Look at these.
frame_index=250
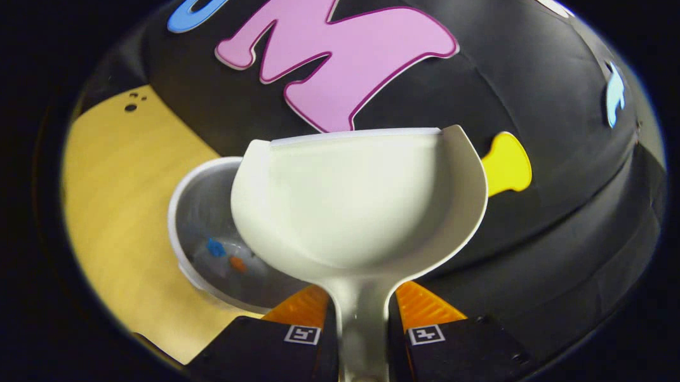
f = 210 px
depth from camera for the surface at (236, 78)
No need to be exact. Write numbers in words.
twelve inches
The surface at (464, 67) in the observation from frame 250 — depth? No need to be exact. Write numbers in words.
eight inches
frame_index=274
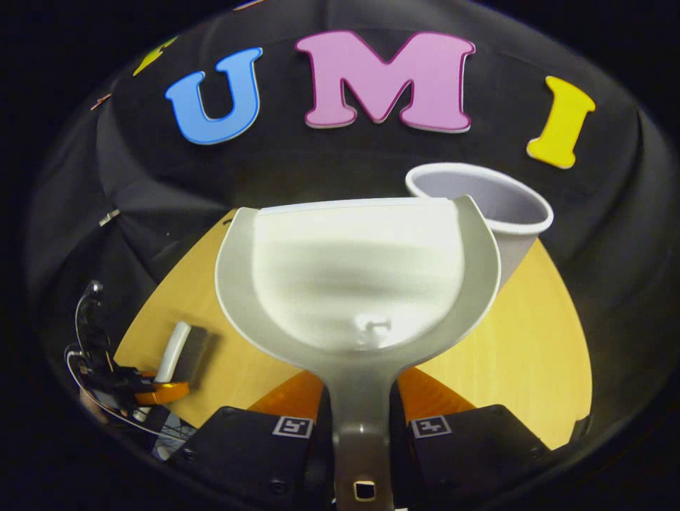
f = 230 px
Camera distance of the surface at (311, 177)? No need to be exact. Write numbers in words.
twenty-two inches
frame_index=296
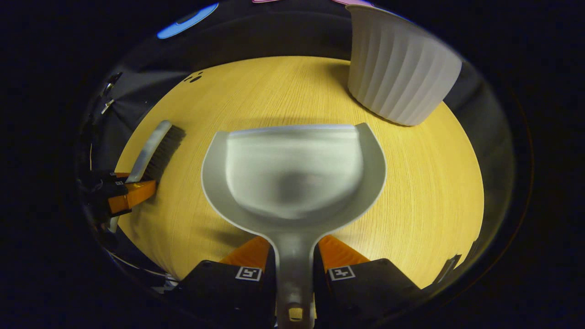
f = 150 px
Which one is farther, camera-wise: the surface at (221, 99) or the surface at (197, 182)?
the surface at (221, 99)
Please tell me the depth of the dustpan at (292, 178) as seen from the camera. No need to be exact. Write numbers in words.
seven inches
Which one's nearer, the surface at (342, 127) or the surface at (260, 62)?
the surface at (342, 127)
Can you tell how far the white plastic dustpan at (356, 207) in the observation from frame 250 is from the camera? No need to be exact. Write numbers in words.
seven inches
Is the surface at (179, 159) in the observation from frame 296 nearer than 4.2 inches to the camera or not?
no
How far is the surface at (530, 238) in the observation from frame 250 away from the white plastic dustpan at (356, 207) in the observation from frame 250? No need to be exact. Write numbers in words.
twenty-three inches
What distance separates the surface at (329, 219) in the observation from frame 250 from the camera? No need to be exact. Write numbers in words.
seven inches
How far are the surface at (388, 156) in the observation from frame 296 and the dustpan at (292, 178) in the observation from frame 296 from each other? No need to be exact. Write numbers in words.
six inches
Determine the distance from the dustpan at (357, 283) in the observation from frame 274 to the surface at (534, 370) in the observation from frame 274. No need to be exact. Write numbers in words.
sixteen inches
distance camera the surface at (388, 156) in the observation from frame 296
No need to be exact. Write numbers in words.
seven inches
